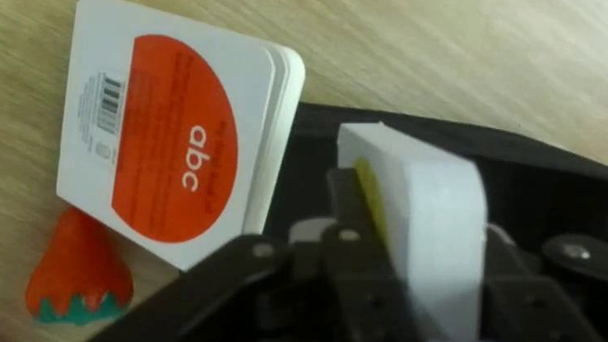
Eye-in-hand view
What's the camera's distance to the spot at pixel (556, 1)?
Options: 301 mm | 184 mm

301 mm

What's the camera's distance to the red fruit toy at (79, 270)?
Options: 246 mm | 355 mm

246 mm

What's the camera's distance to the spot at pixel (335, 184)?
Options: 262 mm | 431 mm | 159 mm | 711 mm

159 mm

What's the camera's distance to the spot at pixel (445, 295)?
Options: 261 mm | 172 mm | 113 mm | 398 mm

113 mm

